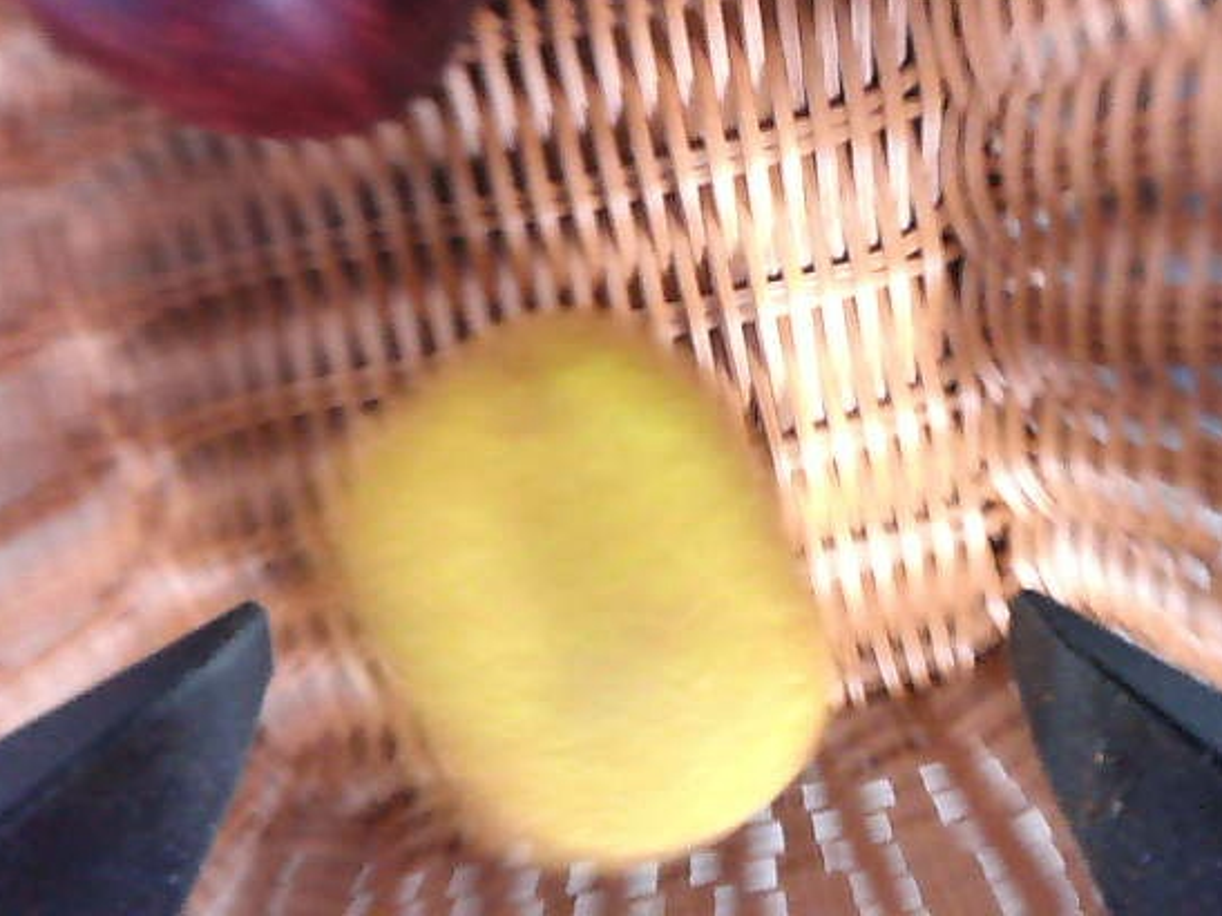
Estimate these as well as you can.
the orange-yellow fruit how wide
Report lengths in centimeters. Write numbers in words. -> Five centimetres.
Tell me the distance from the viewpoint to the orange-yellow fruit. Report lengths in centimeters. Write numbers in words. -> Twelve centimetres.
